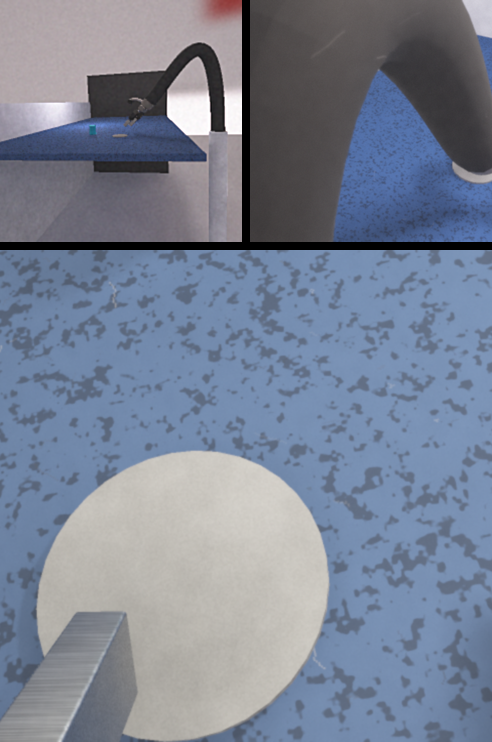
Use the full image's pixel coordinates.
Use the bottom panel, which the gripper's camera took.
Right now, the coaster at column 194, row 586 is 7.5 centimetres from the gripper tips.
